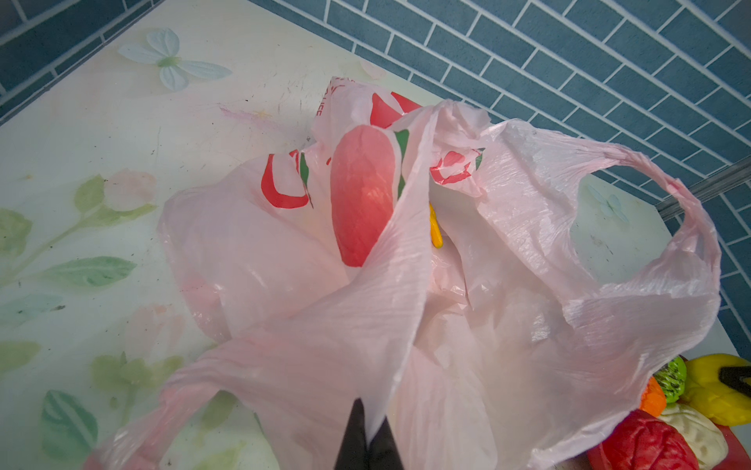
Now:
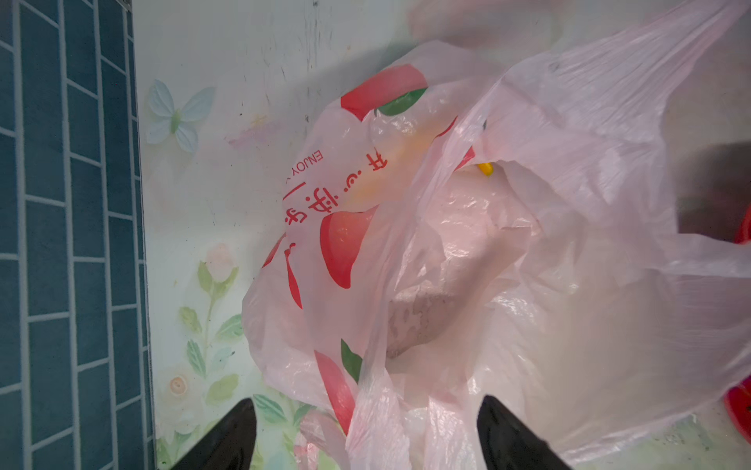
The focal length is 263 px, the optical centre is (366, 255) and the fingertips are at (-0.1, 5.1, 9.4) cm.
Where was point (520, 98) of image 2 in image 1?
[508, 151]
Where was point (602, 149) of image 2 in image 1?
[542, 213]
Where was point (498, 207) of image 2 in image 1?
[442, 272]
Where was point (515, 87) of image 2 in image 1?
[509, 139]
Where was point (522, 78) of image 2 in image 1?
[516, 131]
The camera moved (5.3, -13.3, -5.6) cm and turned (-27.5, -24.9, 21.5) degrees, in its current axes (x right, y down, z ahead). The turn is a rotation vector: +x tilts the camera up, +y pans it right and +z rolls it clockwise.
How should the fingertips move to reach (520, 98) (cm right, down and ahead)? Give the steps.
In image 1: (508, 151)
Lens distortion: small
With the camera's turn undone = (508, 151) rotated by (27.5, 24.9, -21.5) degrees = (755, -385)
Shift in y = -385 − 98 = -483 px
Pixels from centre = -385 − 255 = -640 px
Depth = (focal length × move down − pixels from centre × move ahead) ÷ shift = (263 × (-13.3) − (-640) × (-5.6)) ÷ (-483) = (-3497.9 − 3584) ÷ (-483) = -7081.9 ÷ (-483) = 14.7 cm
Right of the camera ≈ 8.7 cm
Down from the camera ≈ -8.2 cm
Offset = (right, down, depth) − fingertips = (8.7, -8.2, 14.7) − (-0.1, 5.1, 9.4) = (8.8, -13.3, 5.3) cm
If I closed now, would that point be between the fingertips? no
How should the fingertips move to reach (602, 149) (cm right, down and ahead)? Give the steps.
In image 1: (542, 213)
Lens distortion: small
With the camera's turn undone = (542, 213) rotated by (27.5, 24.9, -21.5) degrees = (868, -250)
Shift in y = -250 − 149 = -399 px
Pixels from centre = -250 − 255 = -505 px
Depth = (focal length × move down − pixels from centre × move ahead) ÷ shift = (263 × (-13.3) − (-505) × (-5.6)) ÷ (-399) = (-3497.9 − 2828) ÷ (-399) = -6325.9 ÷ (-399) = 15.9 cm
Right of the camera ≈ 14.3 cm
Down from the camera ≈ -6.0 cm
Offset = (right, down, depth) − fingertips = (14.3, -6.0, 15.9) − (-0.1, 5.1, 9.4) = (14.4, -11.1, 6.5) cm
If I closed now, would that point be between the fingertips? no
